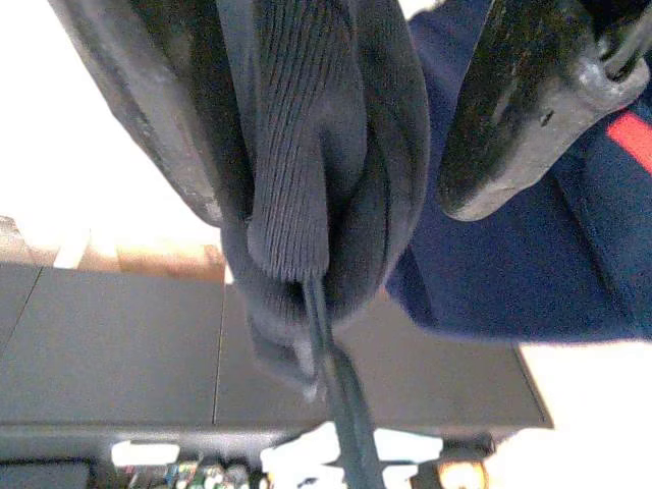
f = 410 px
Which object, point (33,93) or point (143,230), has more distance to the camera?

point (143,230)

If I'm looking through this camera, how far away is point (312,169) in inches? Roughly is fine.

3 in

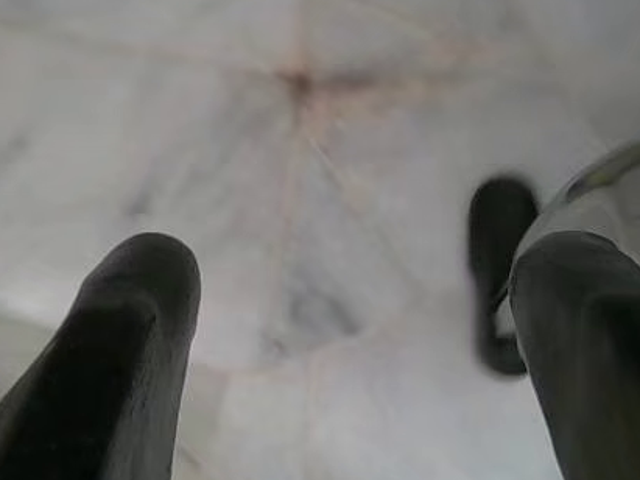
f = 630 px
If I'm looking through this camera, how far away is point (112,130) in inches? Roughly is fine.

26 in

